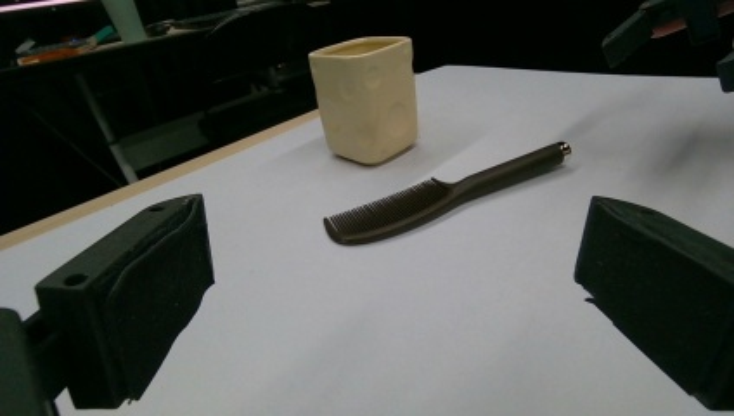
1. The spot at x=82, y=233 or the spot at x=701, y=325: which one is farther away from the camera?
The spot at x=82, y=233.
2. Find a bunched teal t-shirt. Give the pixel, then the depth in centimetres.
Not in this picture.
3. Determine the distance from the comb at x=433, y=196 to the spot at x=703, y=156.
Around 23.8 centimetres.
